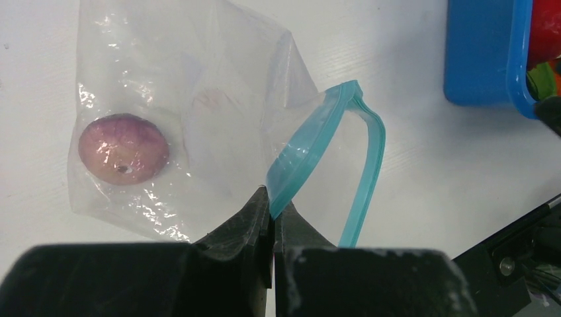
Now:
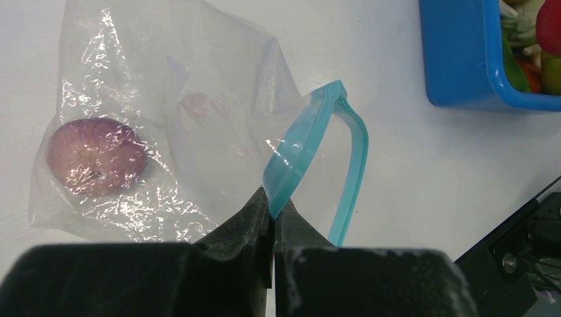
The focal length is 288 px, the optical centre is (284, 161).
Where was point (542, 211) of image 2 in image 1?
[551, 217]
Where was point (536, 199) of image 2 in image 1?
[547, 205]
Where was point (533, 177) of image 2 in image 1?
[549, 182]
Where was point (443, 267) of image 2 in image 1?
on the gripper
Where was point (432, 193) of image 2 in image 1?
[435, 193]
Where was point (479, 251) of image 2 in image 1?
[476, 252]
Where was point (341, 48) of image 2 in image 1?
[356, 39]
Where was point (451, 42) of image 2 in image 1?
[475, 39]
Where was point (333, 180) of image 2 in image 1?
[334, 176]
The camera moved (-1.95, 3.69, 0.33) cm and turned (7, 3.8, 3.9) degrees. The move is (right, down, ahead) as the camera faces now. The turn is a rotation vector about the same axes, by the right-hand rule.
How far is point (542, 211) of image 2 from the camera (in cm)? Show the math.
In image 1: (551, 217)
Lens distortion: small
Corrected for the turn = (551, 217) rotated by (-7, -3.8, -3.9) degrees = (528, 233)
Parallax in y = 233 - 211 = 22 px
Pixels from centre = 233 - 161 = 72 px
Depth = (focal length * move down - pixels from centre * move ahead) / parallax = (288 * 3.69 - 72 * 0.33) / 22 = (1062.72 - 23.76) / 22 = 1038.96 / 22 = 47.2 cm
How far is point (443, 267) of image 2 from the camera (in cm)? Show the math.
In image 1: it moves with the camera, so can't triangulate
Estimated depth: about 3.3 cm
